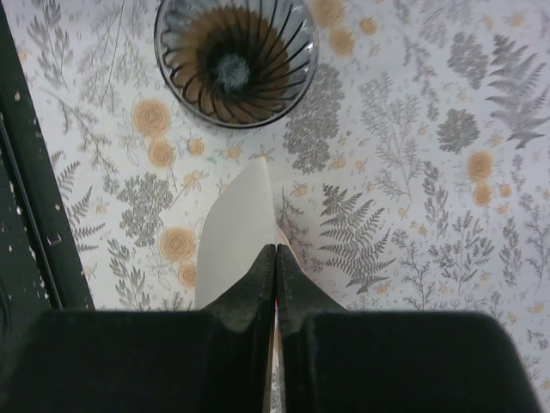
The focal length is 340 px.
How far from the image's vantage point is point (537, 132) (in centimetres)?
46.7

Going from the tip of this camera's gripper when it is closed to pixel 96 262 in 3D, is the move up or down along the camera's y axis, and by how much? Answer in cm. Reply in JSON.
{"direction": "down", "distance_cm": 4.1}

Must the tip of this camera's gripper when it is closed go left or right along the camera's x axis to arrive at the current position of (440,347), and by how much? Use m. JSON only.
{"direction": "right", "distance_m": 0.017}

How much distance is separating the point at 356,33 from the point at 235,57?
0.622ft

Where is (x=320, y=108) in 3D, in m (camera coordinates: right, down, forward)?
(0.051, -0.122, 0.406)

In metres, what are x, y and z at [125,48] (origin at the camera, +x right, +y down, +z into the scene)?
(-0.164, -0.173, 0.357)

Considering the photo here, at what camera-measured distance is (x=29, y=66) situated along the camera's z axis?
0.344 meters

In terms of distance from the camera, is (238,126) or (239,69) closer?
(238,126)

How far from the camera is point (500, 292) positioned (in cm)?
49.6

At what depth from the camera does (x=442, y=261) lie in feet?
1.539

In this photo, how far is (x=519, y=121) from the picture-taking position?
459mm

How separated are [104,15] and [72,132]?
0.417 feet

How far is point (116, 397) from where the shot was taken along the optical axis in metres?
0.029

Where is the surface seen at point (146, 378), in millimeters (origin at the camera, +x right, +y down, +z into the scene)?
(-12, 15, 30)

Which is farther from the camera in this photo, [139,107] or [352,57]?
[352,57]

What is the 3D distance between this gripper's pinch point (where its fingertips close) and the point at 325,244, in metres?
0.292

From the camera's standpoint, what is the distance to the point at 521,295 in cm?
50.4

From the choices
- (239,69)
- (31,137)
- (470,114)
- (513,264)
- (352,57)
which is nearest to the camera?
(239,69)

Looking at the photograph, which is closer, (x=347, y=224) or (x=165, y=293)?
(x=165, y=293)

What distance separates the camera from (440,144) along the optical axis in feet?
1.451

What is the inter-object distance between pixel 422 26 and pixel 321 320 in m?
0.482

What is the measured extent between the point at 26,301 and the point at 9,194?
12.1cm

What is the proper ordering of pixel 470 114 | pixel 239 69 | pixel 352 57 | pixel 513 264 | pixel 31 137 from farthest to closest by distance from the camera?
pixel 513 264 → pixel 470 114 → pixel 352 57 → pixel 31 137 → pixel 239 69

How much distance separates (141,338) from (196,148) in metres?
0.373

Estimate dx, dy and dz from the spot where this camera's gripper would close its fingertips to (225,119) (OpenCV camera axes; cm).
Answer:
(-4.2, -9.4, 12.7)

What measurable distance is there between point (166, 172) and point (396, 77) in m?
0.304

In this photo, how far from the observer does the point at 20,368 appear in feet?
0.100
